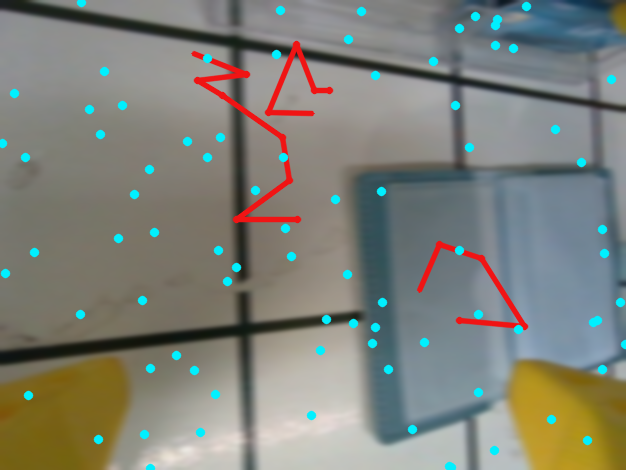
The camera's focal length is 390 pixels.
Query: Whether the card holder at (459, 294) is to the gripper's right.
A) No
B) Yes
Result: B) Yes
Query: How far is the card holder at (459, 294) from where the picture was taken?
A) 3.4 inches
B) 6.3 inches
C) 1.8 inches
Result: B) 6.3 inches
